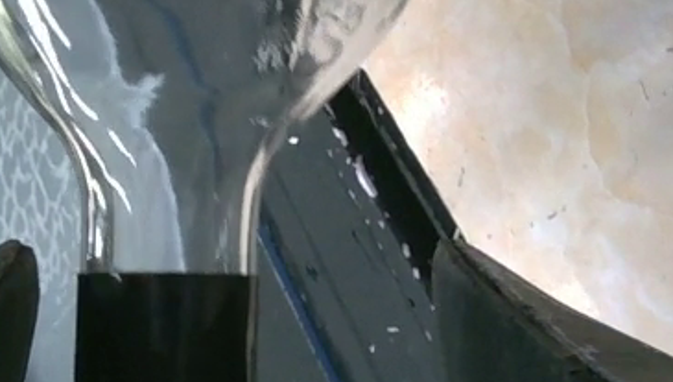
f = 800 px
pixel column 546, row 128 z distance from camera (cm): 22
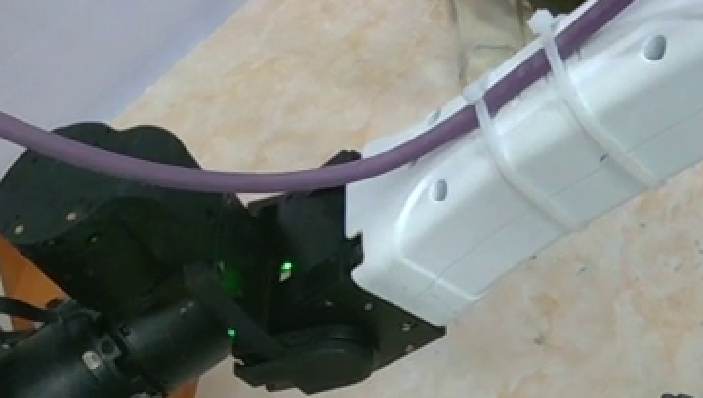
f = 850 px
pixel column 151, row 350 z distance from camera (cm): 32
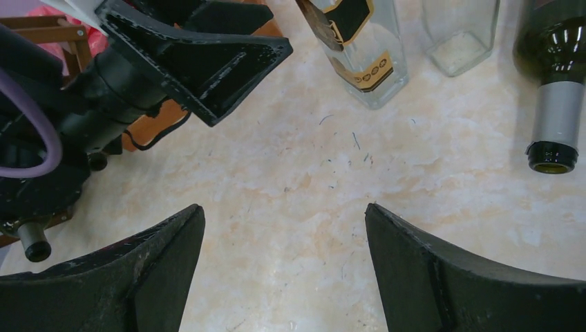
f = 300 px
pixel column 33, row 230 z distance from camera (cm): 45
